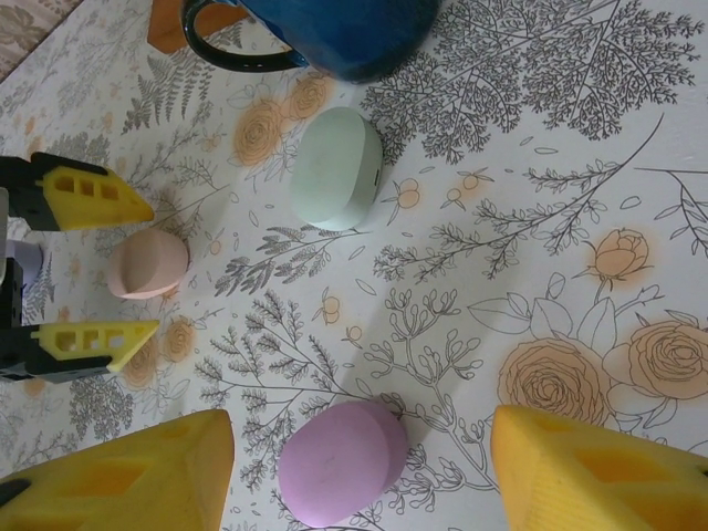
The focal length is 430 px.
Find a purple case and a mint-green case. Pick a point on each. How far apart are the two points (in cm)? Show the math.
Purple case: at (341, 458), depth ≈ 17.3 cm
Mint-green case: at (337, 168), depth ≈ 20.2 cm
Gap across the image ≈ 12.3 cm
Depth gap = 20.2 − 17.3 = 2.9 cm
Total distance = √(gap across the image² + depth gap²) = √(12.3² + 2.9²) = 12.6 cm
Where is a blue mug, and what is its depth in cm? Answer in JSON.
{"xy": [333, 33], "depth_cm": 19.5}
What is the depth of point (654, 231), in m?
0.155
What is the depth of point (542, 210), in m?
0.176
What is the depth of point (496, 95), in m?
0.195
